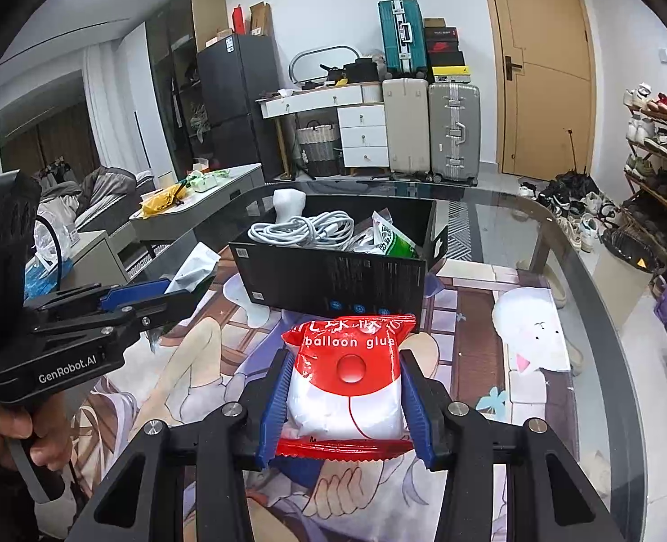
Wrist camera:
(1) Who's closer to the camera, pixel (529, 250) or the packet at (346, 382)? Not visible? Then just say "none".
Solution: Weighing pixel (529, 250) against the packet at (346, 382) for camera distance, the nearer is the packet at (346, 382).
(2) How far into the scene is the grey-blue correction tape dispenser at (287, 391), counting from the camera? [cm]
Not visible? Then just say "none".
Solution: none
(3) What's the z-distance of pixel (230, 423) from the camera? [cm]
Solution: The estimated depth of pixel (230, 423) from the camera is 6.7 cm.
